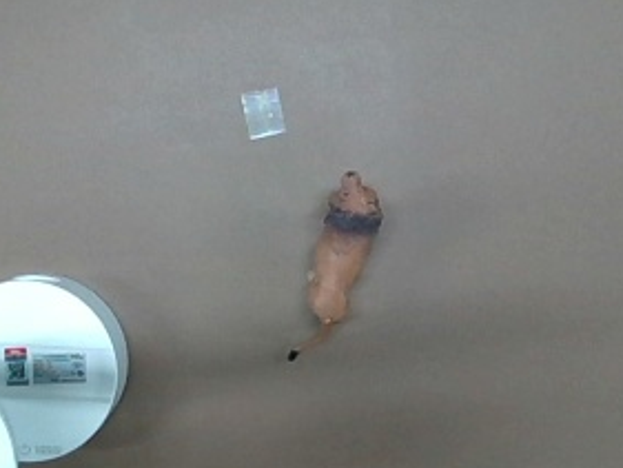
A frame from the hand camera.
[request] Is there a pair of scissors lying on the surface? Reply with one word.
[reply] No
[request] How much distance separates the camera from the white round-disc stand @ (36, 364) (centimetres)? Roughly is fine.
[reply] The depth is 53 centimeters.
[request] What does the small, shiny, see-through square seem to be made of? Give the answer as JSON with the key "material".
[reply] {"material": "plastic"}
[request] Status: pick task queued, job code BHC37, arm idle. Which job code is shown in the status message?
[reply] The job code is BHC37.
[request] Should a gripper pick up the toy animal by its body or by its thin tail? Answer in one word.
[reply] Body
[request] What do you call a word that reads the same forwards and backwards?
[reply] A palindrome
